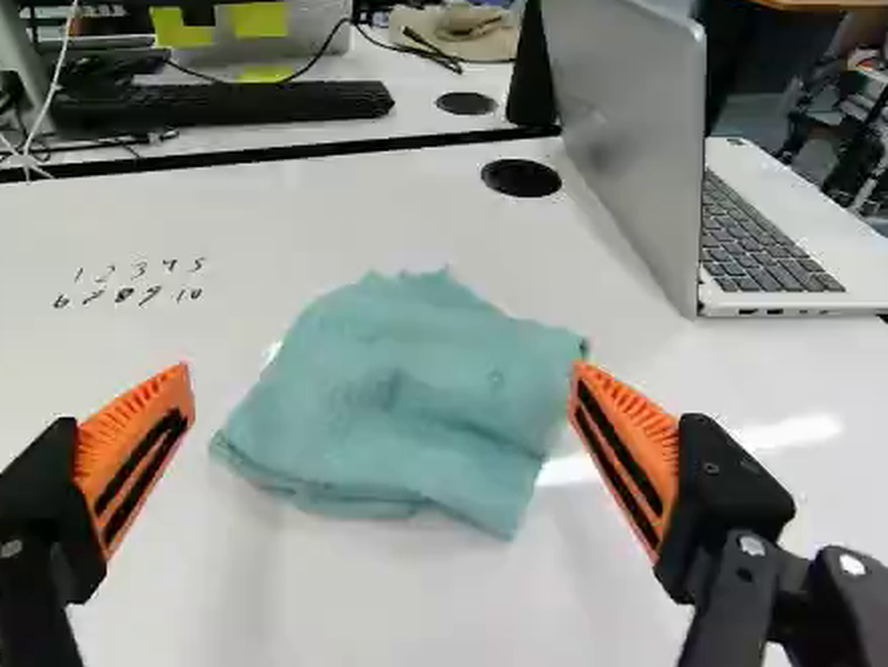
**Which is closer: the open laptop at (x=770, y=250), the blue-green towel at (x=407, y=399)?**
The blue-green towel.

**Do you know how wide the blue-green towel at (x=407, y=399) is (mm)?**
Approx. 167 mm.

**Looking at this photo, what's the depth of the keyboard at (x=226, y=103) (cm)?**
Approx. 62.8 cm.

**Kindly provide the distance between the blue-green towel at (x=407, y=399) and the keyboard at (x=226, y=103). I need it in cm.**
Approx. 50.9 cm.

